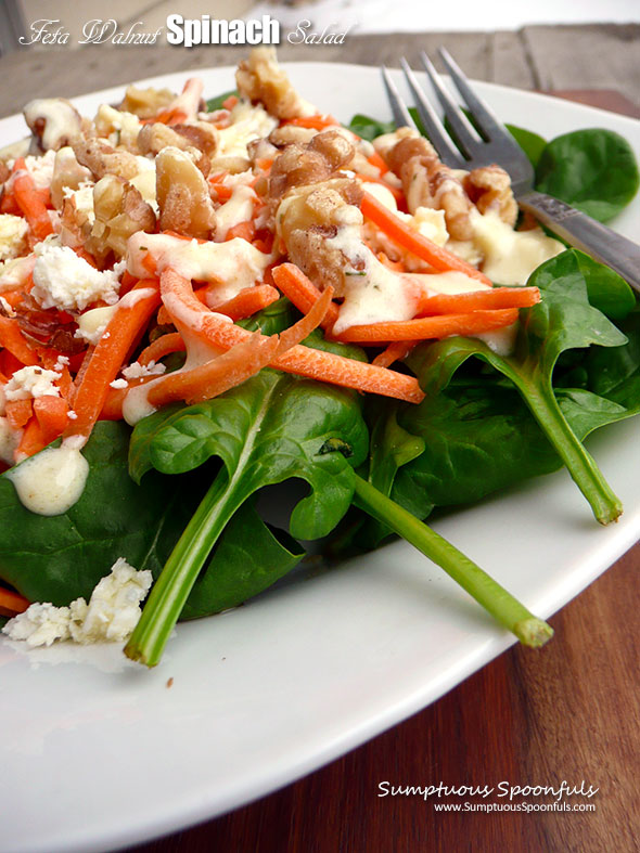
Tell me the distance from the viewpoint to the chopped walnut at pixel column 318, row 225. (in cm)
24.3cm from the camera.
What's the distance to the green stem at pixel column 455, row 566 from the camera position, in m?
Roughly 0.206m.
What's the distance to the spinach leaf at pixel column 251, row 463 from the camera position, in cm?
Maybe 22.1cm.
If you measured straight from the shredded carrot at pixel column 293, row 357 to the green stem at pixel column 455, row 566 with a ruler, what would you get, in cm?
It's about 5.1cm.
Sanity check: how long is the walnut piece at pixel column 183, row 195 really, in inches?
0.8in.
